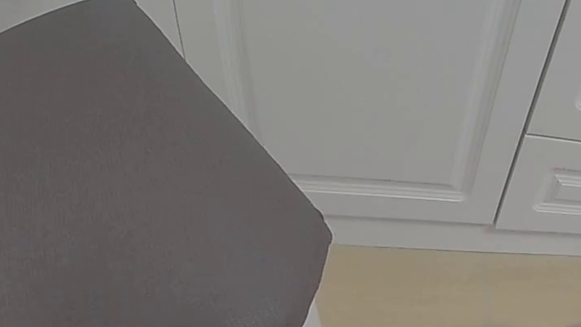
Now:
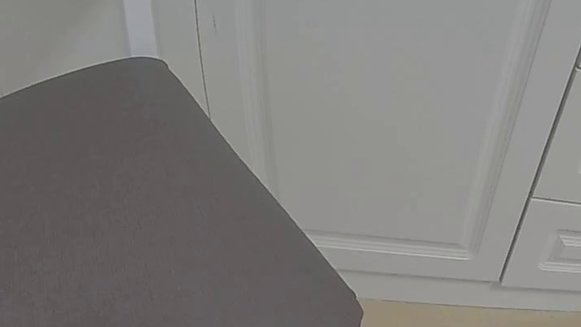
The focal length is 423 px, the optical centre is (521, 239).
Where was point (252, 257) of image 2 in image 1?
[210, 177]
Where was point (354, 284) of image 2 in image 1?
[337, 226]
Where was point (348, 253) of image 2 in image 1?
[336, 198]
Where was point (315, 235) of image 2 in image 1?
[300, 179]
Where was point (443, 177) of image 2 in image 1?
[432, 113]
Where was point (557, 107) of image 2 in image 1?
[552, 36]
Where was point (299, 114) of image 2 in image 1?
[278, 49]
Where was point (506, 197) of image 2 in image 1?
[498, 133]
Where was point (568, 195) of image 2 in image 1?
[564, 132]
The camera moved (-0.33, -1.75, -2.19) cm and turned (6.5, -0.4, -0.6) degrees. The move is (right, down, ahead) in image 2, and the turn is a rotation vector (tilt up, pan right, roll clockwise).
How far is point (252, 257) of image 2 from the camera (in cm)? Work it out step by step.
In image 1: (210, 177)
Lens distortion: too large to triangulate
Estimated depth ≈ 17.0 cm
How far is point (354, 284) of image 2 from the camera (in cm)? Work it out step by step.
In image 1: (337, 226)
Lens distortion: too large to triangulate
Estimated depth ≈ 64.5 cm
